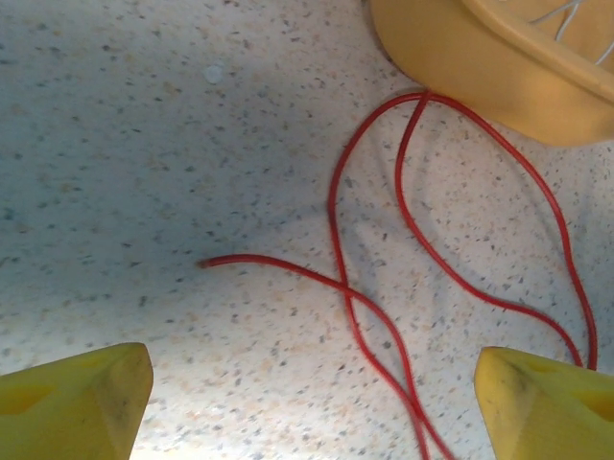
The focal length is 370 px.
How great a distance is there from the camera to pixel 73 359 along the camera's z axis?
80 mm

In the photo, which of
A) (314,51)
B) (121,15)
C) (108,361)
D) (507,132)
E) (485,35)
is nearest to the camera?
(108,361)

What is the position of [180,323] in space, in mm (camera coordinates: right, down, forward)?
(-48, 36, 143)

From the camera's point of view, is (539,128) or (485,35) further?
(539,128)

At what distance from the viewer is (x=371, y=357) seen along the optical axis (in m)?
0.161

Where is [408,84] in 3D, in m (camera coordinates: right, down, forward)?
(0.048, -0.069, 0.177)

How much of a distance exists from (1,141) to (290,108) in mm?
107

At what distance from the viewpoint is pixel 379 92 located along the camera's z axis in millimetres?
172

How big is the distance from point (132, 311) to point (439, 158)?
150 mm

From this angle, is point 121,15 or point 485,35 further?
point 121,15

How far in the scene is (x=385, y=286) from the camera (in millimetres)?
168

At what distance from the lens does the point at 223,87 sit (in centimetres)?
15.3

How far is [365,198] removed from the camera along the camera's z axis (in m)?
0.167

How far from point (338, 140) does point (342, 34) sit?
1.94 inches

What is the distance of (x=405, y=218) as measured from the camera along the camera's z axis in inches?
6.72

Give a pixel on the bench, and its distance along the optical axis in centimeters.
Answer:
[144, 144], 14.3 centimeters

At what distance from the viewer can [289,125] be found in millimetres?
160

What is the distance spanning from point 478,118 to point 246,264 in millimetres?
133
